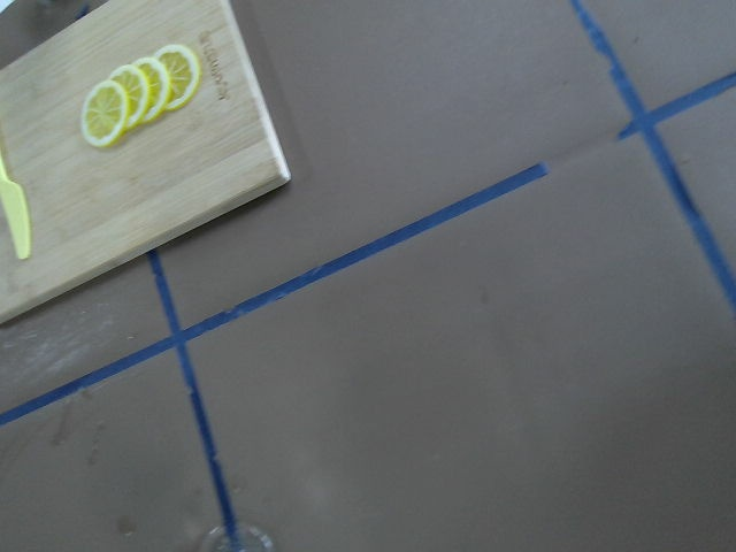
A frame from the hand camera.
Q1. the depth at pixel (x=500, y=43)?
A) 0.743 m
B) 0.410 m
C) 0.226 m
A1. B) 0.410 m

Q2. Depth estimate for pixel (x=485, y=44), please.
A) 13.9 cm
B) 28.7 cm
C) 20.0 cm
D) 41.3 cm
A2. D) 41.3 cm

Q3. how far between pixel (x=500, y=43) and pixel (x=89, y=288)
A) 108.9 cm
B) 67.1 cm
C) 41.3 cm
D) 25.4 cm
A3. C) 41.3 cm

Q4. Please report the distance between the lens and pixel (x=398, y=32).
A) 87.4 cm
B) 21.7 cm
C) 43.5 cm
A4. C) 43.5 cm

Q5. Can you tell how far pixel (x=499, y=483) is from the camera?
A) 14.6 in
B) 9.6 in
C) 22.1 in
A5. A) 14.6 in

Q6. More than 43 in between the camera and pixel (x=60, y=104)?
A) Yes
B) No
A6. B) No

